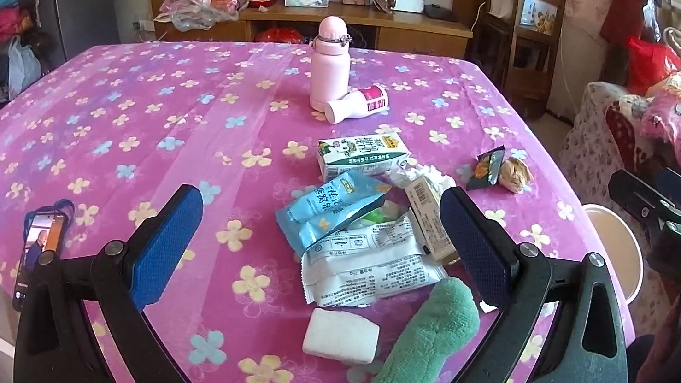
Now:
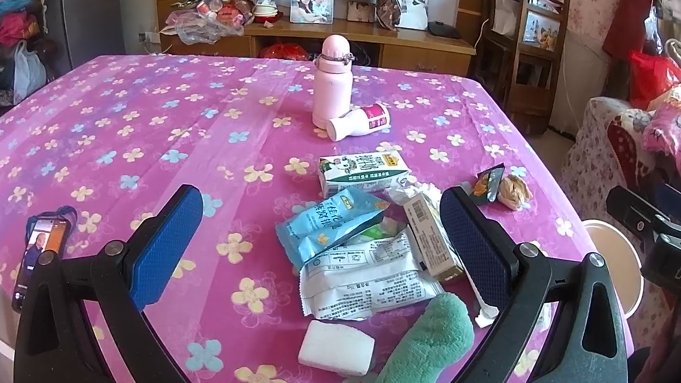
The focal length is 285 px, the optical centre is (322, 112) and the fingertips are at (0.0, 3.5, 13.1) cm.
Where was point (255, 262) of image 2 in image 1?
[256, 249]
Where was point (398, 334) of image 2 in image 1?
[402, 320]
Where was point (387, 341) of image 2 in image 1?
[392, 328]
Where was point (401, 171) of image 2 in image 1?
[401, 153]
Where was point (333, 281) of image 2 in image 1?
[335, 267]
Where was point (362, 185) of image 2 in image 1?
[362, 168]
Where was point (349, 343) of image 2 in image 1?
[353, 332]
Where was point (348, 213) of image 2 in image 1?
[348, 197]
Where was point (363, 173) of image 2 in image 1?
[363, 156]
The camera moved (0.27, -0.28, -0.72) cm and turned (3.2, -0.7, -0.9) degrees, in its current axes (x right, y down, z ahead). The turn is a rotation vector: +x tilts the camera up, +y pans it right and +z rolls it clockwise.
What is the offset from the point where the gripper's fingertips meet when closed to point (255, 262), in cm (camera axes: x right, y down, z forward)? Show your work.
In image 1: (256, 249)
Lens distortion: too large to triangulate
Depth by eye ≈ 27.4 cm
Right of the camera ≈ -7.3 cm
Down from the camera ≈ 16.4 cm
Offset = (right, down, depth) - fingertips = (-7.3, 16.4, 27.4) - (0.0, 3.5, 13.1) = (-7.3, 12.9, 14.3) cm
Would the fingertips close on that exact spot? no
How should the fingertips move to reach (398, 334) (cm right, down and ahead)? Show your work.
In image 1: (402, 320)
Lens distortion: too large to triangulate
Depth by eye ≈ 20.1 cm
Right of the camera ≈ 7.2 cm
Down from the camera ≈ 21.0 cm
Offset = (right, down, depth) - fingertips = (7.2, 21.0, 20.1) - (0.0, 3.5, 13.1) = (7.2, 17.5, 7.0) cm
Would the fingertips close on that exact spot? no
